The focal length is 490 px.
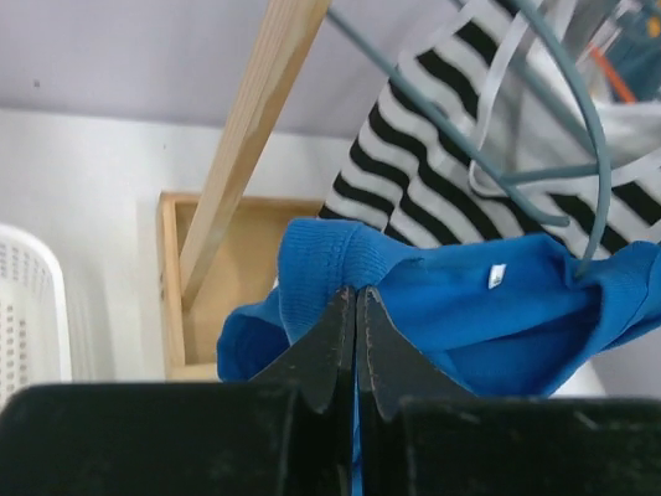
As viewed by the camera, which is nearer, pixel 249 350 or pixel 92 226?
pixel 249 350

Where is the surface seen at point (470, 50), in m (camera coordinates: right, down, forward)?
(0.120, -0.169, 0.404)

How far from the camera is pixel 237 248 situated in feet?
2.177

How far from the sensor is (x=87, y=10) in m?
0.556

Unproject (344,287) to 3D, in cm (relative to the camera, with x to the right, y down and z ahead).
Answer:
(0.4, 1.2, 14.6)

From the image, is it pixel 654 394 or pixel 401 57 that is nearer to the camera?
pixel 401 57

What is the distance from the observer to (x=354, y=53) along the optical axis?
2.328ft

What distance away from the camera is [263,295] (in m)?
0.644

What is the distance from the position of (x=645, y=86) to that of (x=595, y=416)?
42.1cm

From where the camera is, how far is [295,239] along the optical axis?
158mm

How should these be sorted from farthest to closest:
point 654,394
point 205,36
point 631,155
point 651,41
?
1. point 654,394
2. point 205,36
3. point 631,155
4. point 651,41

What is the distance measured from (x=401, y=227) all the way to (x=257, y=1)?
0.341m

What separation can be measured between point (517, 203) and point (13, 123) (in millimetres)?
625

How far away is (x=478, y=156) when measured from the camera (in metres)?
0.439

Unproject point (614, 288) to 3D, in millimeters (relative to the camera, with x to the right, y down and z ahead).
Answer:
(149, 21, 246)

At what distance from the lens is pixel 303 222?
15.9cm

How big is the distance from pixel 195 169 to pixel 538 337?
568 mm

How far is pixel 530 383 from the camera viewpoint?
261 millimetres

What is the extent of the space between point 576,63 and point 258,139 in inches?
10.79

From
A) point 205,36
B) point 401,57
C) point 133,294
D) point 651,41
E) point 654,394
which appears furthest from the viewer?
point 654,394

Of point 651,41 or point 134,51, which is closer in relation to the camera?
point 651,41

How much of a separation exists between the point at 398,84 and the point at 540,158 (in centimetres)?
14.5

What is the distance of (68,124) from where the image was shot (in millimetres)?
664
